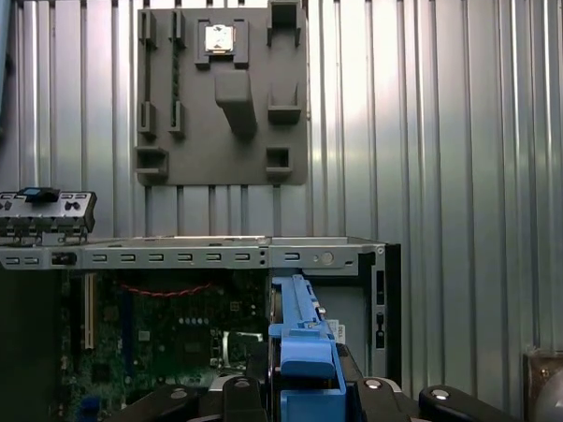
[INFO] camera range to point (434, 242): 45.7 cm.
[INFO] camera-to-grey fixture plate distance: 31.2 cm.
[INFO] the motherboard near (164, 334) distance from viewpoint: 42.8 cm.
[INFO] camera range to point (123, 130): 45.7 cm.
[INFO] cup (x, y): Not in this picture.
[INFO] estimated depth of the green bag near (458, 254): Not in the image.
